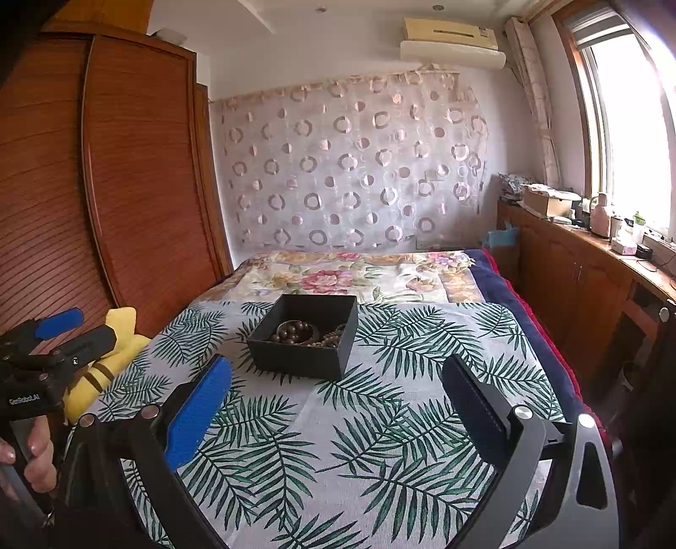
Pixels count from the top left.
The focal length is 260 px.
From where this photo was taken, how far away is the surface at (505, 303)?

~88.9 centimetres

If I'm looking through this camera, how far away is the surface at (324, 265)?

~144.4 centimetres

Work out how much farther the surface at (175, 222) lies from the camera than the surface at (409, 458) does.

~85.6 centimetres

